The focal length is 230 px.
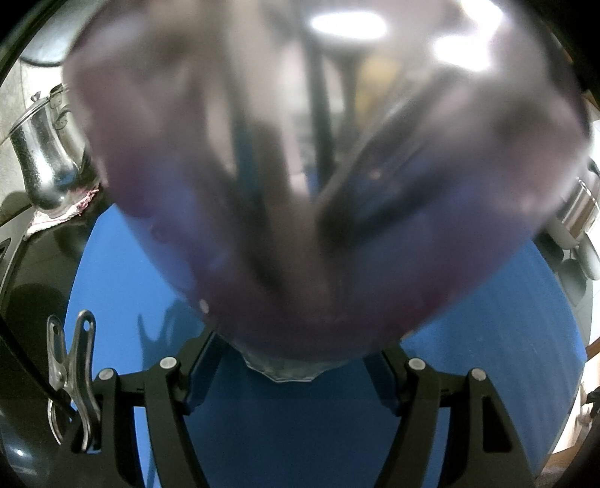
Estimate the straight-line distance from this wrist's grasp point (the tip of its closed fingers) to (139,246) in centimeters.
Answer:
13.2

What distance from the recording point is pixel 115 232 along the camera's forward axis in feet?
0.536

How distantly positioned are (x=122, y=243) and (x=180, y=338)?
0.347 feet

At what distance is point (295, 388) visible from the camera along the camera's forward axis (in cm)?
10.5

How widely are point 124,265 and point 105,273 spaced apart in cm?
2.0

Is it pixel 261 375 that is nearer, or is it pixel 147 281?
pixel 261 375

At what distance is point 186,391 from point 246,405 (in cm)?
4.9

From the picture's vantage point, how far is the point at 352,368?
0.373ft

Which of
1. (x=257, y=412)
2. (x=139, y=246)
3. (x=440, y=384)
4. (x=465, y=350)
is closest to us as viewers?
(x=440, y=384)

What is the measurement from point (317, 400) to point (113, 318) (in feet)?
0.454

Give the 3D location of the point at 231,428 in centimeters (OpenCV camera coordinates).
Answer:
(-3.0, 8.6, 8.8)

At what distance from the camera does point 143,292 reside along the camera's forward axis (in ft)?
0.433

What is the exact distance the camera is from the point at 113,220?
0.568ft

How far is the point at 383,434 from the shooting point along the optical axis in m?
0.088

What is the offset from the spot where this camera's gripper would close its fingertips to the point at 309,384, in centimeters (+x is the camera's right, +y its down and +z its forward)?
(1.0, 3.3, -2.4)

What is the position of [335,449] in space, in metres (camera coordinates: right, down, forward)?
(0.022, 0.098, 0.084)

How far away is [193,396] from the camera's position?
63mm

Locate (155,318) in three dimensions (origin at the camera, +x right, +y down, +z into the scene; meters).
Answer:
(-0.085, 0.040, 0.121)

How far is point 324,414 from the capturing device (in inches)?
3.81

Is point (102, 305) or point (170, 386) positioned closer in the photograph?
point (170, 386)

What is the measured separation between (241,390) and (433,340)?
12.3 centimetres

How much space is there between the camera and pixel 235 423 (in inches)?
3.55

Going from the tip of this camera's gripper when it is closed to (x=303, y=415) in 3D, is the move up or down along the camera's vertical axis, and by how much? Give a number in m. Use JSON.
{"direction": "down", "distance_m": 0.046}

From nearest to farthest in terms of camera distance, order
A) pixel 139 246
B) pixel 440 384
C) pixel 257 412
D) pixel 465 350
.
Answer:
pixel 440 384
pixel 257 412
pixel 465 350
pixel 139 246

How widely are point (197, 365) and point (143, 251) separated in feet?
0.398

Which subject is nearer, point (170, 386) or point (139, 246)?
point (170, 386)

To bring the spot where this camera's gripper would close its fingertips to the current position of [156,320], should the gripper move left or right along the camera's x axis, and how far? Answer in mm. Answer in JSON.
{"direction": "left", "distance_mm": 84}
